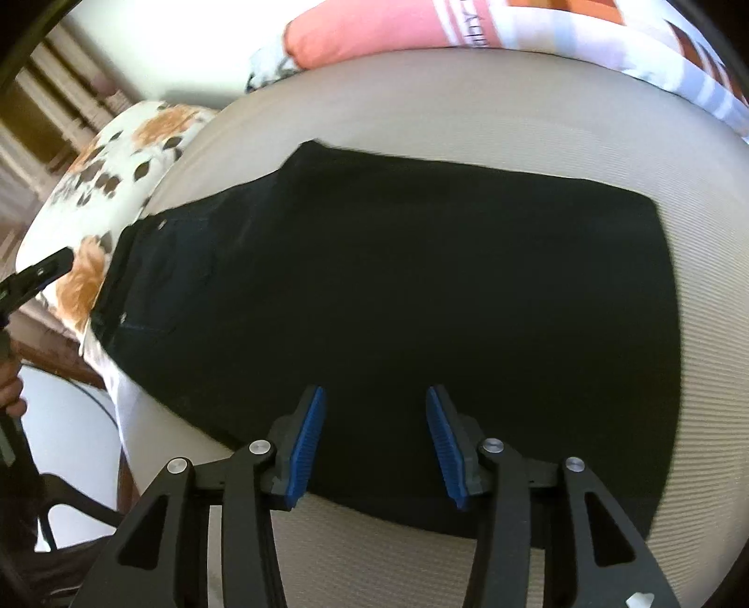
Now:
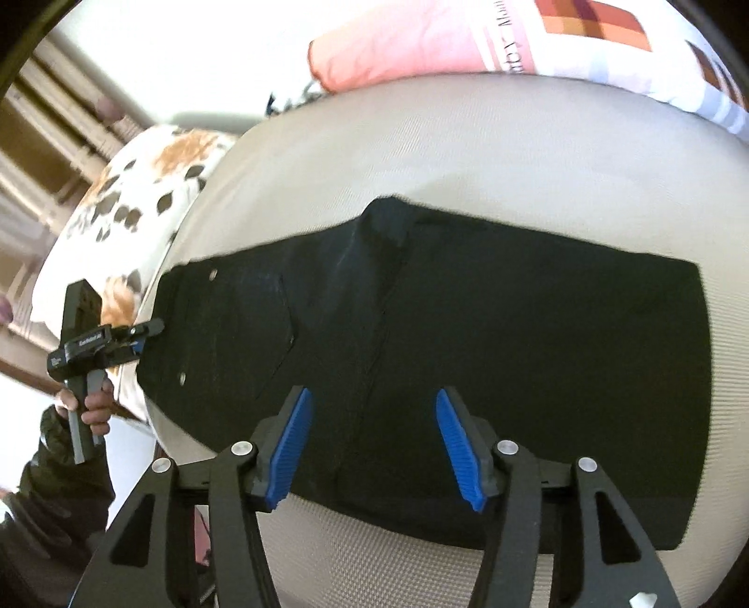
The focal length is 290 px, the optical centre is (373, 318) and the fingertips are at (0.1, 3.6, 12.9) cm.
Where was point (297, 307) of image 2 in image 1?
[217, 242]
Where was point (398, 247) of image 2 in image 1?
[309, 184]
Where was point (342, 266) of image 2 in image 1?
[262, 204]
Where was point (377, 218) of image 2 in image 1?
[298, 161]
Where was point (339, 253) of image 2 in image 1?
[262, 194]
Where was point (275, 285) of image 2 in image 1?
[205, 225]
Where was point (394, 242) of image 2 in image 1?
[307, 181]
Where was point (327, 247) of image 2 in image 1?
[255, 190]
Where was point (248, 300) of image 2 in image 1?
[182, 241]
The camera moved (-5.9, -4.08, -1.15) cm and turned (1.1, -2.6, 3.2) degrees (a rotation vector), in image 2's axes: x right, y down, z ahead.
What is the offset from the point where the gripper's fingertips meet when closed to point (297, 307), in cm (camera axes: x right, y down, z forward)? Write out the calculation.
Match in image 1: (217, 242)
Lens distortion: too large to triangulate
Depth by eye ~ 22.4 cm
Right of the camera = (x - centre x) * depth / focal length = (297 - 373) * 22.4 / 290 = -5.9 cm
Down from the camera = (y - centre y) * depth / focal length = (307 - 318) * 22.4 / 290 = -0.8 cm
From the fingertips = (right, down, depth) - fingertips = (-5.9, -0.8, 22.4) - (0.1, 3.6, 12.9) = (-6.0, -4.4, 9.5) cm
Between the fingers? no
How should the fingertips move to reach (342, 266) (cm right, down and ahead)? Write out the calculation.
Match in image 1: (262, 204)
Lens distortion: too large to triangulate
Depth by eye ~ 22.0 cm
Right of the camera = (x - centre x) * depth / focal length = (342 - 373) * 22.0 / 290 = -2.4 cm
Down from the camera = (y - centre y) * depth / focal length = (266 - 318) * 22.0 / 290 = -3.9 cm
From the fingertips = (right, down, depth) - fingertips = (-2.4, -3.9, 22.0) - (0.1, 3.6, 12.9) = (-2.5, -7.5, 9.1) cm
Between the fingers? no
